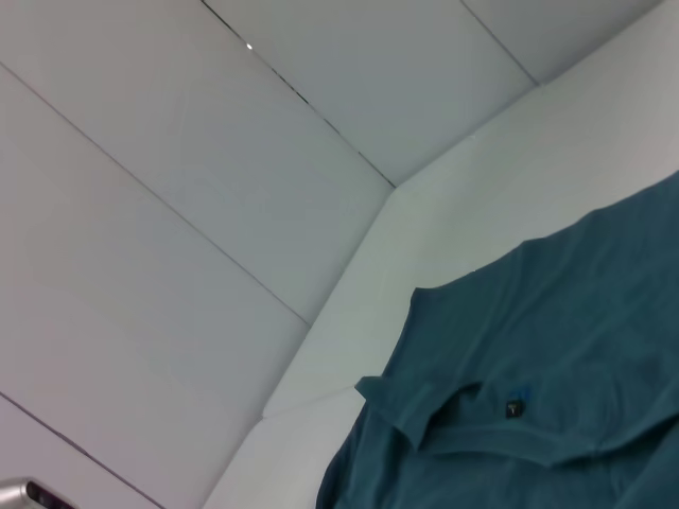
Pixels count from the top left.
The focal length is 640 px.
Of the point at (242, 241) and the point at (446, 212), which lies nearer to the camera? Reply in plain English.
In the depth comparison of the point at (242, 241) and the point at (446, 212), the closer one is the point at (446, 212).

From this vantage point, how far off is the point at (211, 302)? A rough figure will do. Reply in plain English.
The distance between the camera and the point at (211, 302) comes out to 110 centimeters.

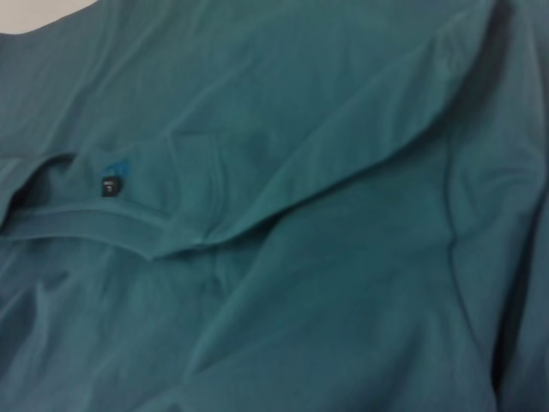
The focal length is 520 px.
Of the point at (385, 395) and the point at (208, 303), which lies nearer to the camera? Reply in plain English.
In the depth comparison of the point at (385, 395) and the point at (208, 303), the closer one is the point at (385, 395).

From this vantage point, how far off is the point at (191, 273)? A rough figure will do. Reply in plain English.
The distance between the camera and the point at (191, 273) comes out to 29 centimeters.

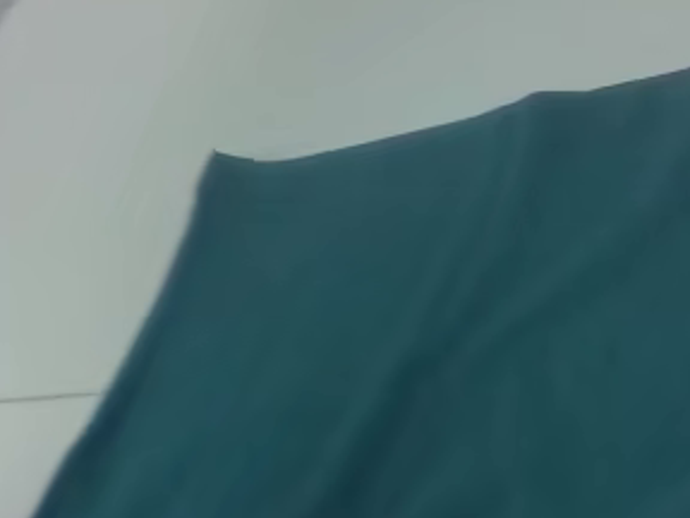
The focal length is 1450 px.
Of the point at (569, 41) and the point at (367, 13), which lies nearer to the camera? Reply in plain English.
In the depth comparison of the point at (569, 41) and the point at (367, 13), the closer one is the point at (569, 41).

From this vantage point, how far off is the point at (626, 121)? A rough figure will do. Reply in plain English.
The distance between the camera and the point at (626, 121) comes out to 54 centimeters.

